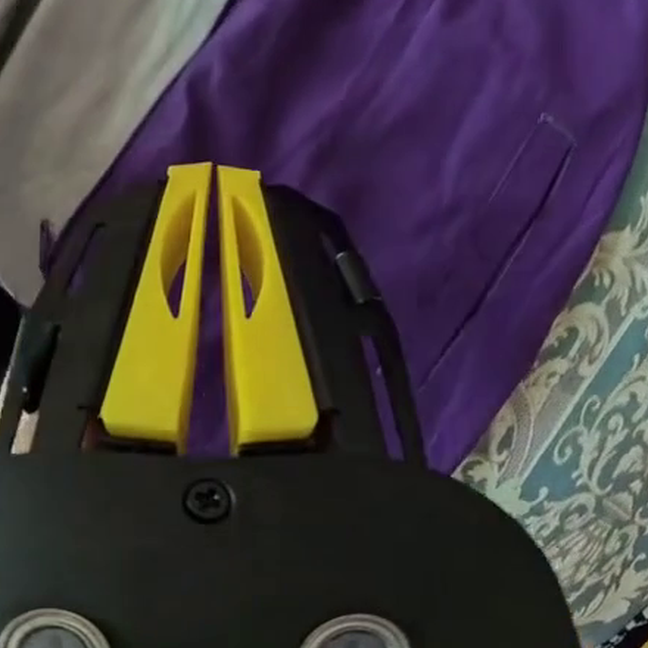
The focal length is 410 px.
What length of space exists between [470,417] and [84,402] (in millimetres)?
278

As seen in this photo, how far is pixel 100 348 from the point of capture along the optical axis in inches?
2.67

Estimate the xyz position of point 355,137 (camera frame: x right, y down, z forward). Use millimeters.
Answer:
(24, -114, 246)

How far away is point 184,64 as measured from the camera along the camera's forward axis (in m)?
0.235

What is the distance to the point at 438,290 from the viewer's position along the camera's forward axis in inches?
10.66

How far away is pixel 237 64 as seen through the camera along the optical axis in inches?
9.13

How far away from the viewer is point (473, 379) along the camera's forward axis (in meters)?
0.288

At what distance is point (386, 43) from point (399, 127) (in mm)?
57

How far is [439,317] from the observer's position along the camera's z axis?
0.902ft

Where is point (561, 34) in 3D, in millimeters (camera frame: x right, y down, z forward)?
(185, -179, 227)

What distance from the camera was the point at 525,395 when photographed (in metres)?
0.295

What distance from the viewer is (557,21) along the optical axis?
0.224 meters

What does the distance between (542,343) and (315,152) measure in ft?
0.679

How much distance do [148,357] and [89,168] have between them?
254mm

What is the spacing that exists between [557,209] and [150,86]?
296 millimetres

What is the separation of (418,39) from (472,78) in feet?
0.144

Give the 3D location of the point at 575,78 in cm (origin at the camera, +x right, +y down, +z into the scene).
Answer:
(18.8, -14.8, 23.6)

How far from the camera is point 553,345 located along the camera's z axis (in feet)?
0.938
